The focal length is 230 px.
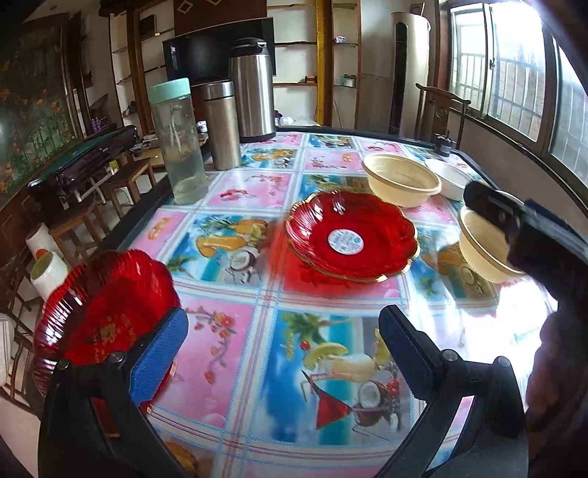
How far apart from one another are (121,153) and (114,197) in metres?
0.432

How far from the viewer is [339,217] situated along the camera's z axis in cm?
30.2

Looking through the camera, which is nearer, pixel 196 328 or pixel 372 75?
pixel 196 328

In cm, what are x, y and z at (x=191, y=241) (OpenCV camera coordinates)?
(-12.2, 0.0, 28.8)

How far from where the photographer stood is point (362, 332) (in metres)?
0.186

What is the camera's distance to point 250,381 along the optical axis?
0.158 meters

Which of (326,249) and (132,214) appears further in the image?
(132,214)

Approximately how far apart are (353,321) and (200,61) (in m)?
2.657

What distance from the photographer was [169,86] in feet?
0.755

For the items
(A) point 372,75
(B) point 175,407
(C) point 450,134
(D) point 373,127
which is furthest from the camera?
(D) point 373,127

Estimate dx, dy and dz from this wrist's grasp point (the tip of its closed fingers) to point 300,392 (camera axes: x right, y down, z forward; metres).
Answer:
(0.015, 0.085, 0.019)

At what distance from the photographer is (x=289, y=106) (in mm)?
2149

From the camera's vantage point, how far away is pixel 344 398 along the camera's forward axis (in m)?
0.143

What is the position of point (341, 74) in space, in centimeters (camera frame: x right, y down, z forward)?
(59.2, -165.6, 174.0)

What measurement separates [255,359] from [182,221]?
0.775 ft

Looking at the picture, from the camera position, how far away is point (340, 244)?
0.886ft

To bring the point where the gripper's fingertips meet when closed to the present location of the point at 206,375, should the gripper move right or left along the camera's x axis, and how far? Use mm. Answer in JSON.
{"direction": "left", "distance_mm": 64}

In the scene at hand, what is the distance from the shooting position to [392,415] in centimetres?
12.5

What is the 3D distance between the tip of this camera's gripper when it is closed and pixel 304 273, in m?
0.115

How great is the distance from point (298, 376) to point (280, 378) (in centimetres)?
1.4

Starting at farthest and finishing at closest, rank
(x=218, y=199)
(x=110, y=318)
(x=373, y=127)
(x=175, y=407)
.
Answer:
(x=373, y=127) → (x=218, y=199) → (x=110, y=318) → (x=175, y=407)

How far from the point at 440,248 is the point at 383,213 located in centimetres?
9.8

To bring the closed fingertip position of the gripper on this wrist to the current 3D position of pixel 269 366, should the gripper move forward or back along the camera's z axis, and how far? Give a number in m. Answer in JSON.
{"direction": "forward", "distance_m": 0.037}

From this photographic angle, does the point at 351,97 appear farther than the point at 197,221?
Yes

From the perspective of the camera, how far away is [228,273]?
245 millimetres

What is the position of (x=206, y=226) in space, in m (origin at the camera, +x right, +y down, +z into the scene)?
(-0.108, -0.021, 0.311)

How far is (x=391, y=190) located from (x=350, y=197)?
0.211 feet
